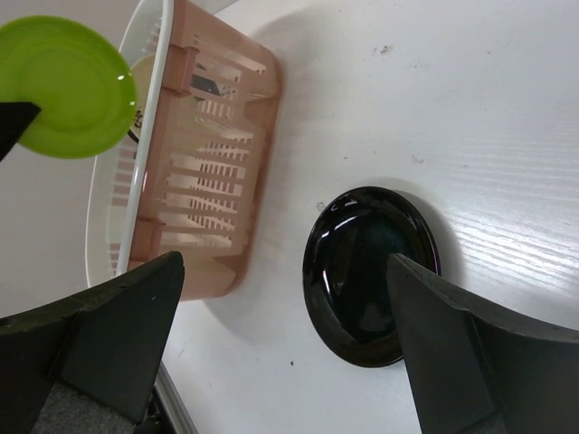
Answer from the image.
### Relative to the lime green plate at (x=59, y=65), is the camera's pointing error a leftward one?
no

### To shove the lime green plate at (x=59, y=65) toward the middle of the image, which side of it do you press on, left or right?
left

